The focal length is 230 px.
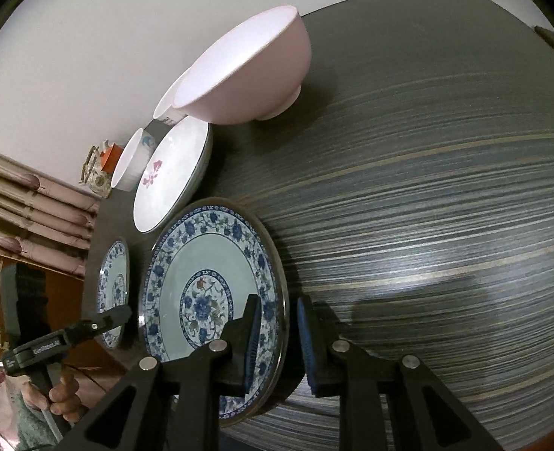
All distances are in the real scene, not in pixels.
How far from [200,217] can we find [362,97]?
18.1 cm

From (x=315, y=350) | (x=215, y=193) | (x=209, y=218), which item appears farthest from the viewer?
(x=215, y=193)

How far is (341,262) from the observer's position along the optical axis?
0.457ft

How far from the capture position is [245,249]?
16.5 centimetres

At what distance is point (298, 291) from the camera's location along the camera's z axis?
14.8 centimetres

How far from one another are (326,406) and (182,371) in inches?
3.98

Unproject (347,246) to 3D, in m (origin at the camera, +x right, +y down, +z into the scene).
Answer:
(0.044, 0.013, 0.140)

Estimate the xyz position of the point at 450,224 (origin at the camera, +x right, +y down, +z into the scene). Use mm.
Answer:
(101, -2, 107)

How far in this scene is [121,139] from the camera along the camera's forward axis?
0.589 meters

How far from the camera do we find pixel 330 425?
0.333ft

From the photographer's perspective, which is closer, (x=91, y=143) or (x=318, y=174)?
(x=318, y=174)

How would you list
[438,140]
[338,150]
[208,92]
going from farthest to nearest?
[338,150], [208,92], [438,140]

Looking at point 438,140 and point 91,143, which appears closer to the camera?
point 438,140

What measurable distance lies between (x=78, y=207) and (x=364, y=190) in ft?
4.180

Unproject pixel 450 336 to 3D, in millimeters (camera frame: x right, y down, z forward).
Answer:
(94, 58, 88)

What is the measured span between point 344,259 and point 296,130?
125 millimetres

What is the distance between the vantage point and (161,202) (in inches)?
11.45

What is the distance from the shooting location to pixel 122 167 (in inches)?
14.20

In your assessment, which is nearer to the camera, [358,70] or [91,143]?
[358,70]

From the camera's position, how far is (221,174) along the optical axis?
0.238 meters

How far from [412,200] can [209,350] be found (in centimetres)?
13.5

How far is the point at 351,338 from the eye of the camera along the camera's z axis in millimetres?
118

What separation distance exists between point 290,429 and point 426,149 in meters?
0.213
